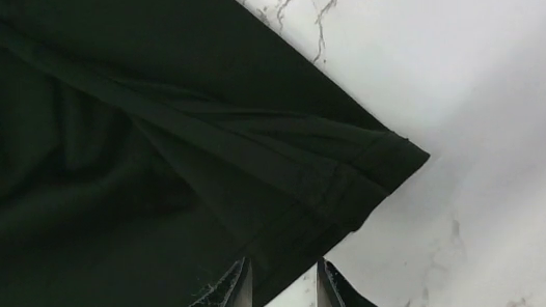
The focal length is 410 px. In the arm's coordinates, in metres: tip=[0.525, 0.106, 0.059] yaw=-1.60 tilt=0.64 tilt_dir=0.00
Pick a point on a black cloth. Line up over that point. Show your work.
Black cloth: at (151, 141)
Going straight down, the gripper lands at: (285, 244)
Error right in the picture ≈ -0.054 m
Error up in the picture ≈ 0.045 m
Picture right, in the arm's axes = (cos(yaw), sin(yaw)) = (cos(-1.60), sin(-1.60)) = (-0.029, -1.000)
Picture up, in the arm's axes = (-sin(yaw), cos(yaw)) = (1.000, -0.029)
Move = error right × picture right + error up × picture up = -0.054 × (-0.029, -1.000) + 0.045 × (1.000, -0.029) = (0.047, 0.053) m
Goal = tip + move = (0.525, 0.106) + (0.047, 0.053) = (0.572, 0.159) m
Length of the move = √(0.047² + 0.053²) = 0.071 m
Lined up already (within 0.02 m)? 0.071 ≥ 0.02, so no
